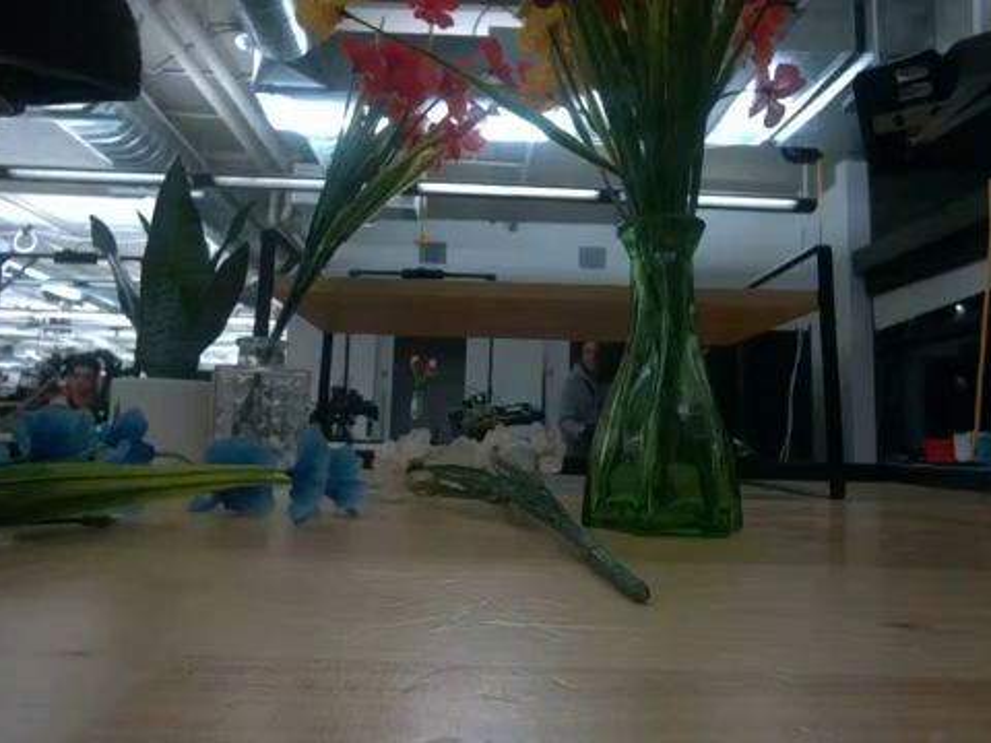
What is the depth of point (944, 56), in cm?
31.0
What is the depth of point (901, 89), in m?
0.34
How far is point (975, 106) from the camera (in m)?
0.25
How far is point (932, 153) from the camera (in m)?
0.24
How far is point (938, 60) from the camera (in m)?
0.31
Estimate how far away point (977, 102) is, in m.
0.25
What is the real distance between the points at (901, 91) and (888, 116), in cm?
1.4
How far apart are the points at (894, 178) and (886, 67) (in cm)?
5.4
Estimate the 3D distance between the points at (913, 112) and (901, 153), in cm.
3.1
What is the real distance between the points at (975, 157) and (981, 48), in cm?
6.6
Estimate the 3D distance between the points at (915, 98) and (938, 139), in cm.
11.5
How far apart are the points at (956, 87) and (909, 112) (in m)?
0.04
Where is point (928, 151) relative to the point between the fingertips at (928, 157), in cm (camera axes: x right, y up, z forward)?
0.1, 0.3, 0.1
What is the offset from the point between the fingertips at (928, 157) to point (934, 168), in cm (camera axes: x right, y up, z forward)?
0.1, -0.4, -0.2
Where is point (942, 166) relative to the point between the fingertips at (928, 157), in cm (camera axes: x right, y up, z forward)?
0.3, -0.4, -0.4
